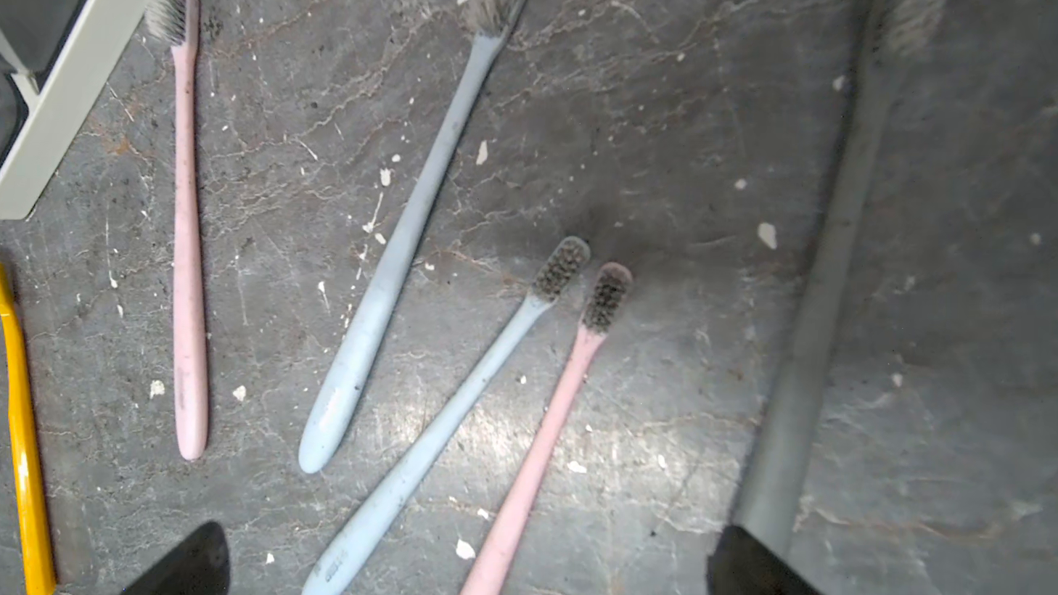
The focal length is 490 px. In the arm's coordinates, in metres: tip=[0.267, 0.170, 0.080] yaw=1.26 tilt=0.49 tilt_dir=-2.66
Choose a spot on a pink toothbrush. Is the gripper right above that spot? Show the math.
Pink toothbrush: at (530, 472)
Going straight down, the gripper lands at: (556, 411)
Error right in the picture ~ -0.008 m
Error up in the picture ~ -0.021 m
Picture right, in the arm's axes = (cos(yaw), sin(yaw)) = (cos(1.26), sin(1.26)) = (0.306, 0.952)
Picture up, in the arm's axes = (-sin(yaw), cos(yaw)) = (-0.952, 0.306)
Move = error right * picture right + error up * picture up = -0.008 * (0.306, 0.952) + (-0.021) * (-0.952, 0.306) = (0.018, -0.014) m
New position = tip + move = (0.267, 0.170) + (0.018, -0.014) = (0.285, 0.156) m
Distance to move = sqrt(0.018**2 + (-0.014)**2) = 0.023 m
Lined up (within 0.02 m)? 0.023 >= 0.02, so no
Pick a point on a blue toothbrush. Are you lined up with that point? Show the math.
Blue toothbrush: at (429, 449)
Going straight down, the gripper lands at: (556, 411)
Error right in the picture ~ -0.044 m
Error up in the picture ~ -0.019 m
Picture right, in the arm's axes = (cos(yaw), sin(yaw)) = (cos(1.26), sin(1.26)) = (0.306, 0.952)
Picture up, in the arm's axes = (-sin(yaw), cos(yaw)) = (-0.952, 0.306)
Move = error right * picture right + error up * picture up = -0.044 * (0.306, 0.952) + (-0.019) * (-0.952, 0.306) = (0.005, -0.048) m
New position = tip + move = (0.267, 0.170) + (0.005, -0.048) = (0.272, 0.122) m
Distance to move = sqrt(0.005**2 + (-0.048)**2) = 0.048 m
Lined up (within 0.02 m)? 0.048 >= 0.02, so no
